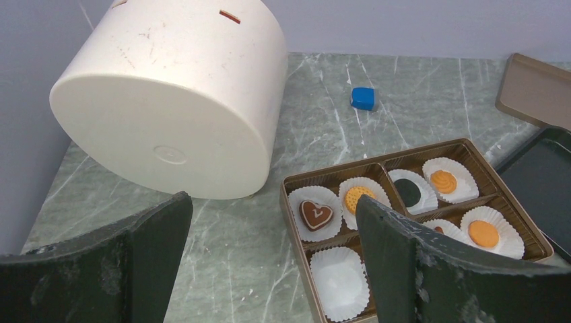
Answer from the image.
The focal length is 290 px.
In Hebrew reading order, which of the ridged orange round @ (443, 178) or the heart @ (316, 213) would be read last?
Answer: the heart
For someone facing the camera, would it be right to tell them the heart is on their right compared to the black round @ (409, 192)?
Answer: yes
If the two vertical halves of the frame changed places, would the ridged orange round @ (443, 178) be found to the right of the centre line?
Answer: no
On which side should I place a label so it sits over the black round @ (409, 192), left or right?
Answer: right
